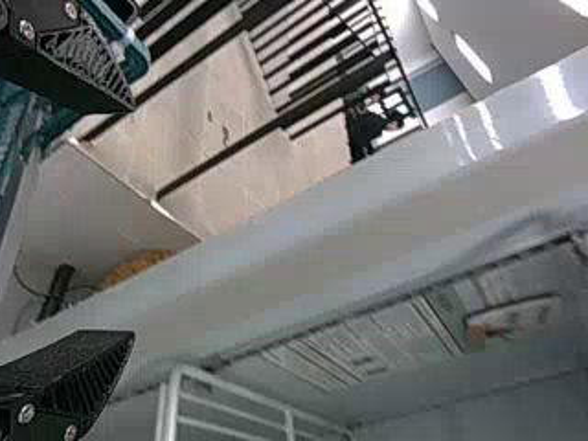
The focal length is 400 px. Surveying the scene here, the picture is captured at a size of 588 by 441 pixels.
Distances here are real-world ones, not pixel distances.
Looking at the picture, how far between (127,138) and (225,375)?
3.505 feet

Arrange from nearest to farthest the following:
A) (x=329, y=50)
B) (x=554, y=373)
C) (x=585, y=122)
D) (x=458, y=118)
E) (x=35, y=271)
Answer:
(x=585, y=122), (x=458, y=118), (x=554, y=373), (x=35, y=271), (x=329, y=50)

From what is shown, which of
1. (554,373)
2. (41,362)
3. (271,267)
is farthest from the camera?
(554,373)

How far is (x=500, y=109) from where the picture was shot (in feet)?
0.665

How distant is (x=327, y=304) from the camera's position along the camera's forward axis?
0.916 ft

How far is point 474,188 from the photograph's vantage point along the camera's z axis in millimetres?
209

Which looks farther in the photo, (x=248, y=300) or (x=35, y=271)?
(x=35, y=271)

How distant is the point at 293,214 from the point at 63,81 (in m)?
0.143

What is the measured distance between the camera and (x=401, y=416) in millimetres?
508

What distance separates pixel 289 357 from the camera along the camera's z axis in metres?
0.339

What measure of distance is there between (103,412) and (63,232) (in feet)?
3.266

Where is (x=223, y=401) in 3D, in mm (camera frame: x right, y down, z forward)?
(-60, 153, 334)

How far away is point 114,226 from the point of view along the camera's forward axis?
1221mm

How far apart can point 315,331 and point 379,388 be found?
167 mm

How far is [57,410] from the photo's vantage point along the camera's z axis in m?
0.114

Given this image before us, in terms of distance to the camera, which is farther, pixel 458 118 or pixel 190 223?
pixel 190 223

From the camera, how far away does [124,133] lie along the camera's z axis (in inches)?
48.39

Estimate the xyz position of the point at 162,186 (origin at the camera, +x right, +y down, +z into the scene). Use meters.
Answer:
(-0.436, -0.113, 1.306)

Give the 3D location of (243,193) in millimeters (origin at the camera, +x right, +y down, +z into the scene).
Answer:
(-233, -122, 1828)

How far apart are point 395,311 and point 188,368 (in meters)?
0.162

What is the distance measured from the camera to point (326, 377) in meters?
0.385

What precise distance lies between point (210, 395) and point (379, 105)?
4.060 m

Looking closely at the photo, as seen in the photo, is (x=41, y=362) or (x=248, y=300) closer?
(x=41, y=362)
